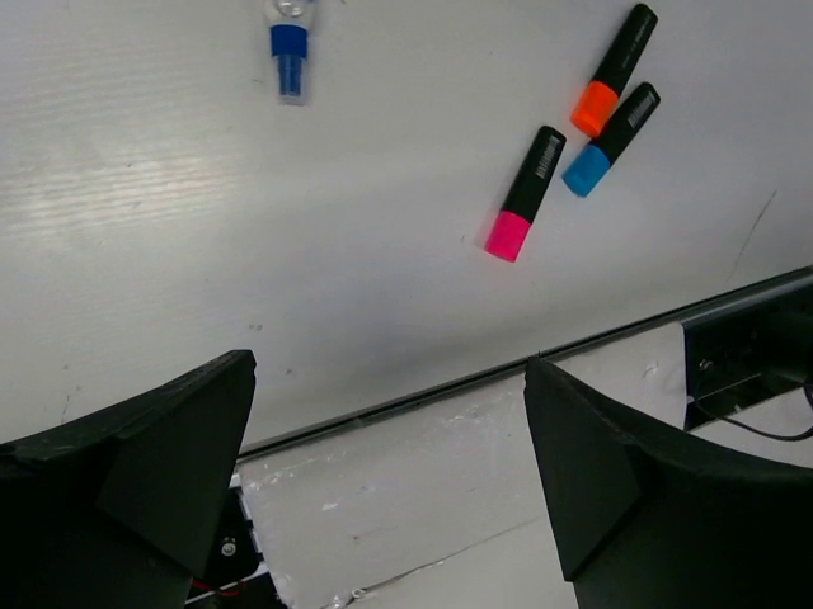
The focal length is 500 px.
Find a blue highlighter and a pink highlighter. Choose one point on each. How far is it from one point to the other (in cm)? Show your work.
Blue highlighter: at (600, 155), depth ≈ 38.6 cm
Pink highlighter: at (526, 193), depth ≈ 37.3 cm
Gap in the image plane ≈ 6.9 cm
Depth gap = 38.6 - 37.3 = 1.3 cm
Straight-line distance = sqrt(gap in the image plane^2 + depth gap^2) = sqrt(6.9^2 + 1.3^2) = 7.0 cm
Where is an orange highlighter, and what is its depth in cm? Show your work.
Pixel: (602, 94)
Edge pixels: (601, 63), (630, 77)
Span in pixels = sqrt((630 - 601)^2 + (77 - 63)^2) = 32 px
Physical span ≈ 2.5 cm
Distance from the camera = focal length * physical span / span in pixels = 500 * 2.5 / 32 = 39.1 cm
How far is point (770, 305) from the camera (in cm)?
48.4
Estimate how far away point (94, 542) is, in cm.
7.5
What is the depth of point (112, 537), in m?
0.079
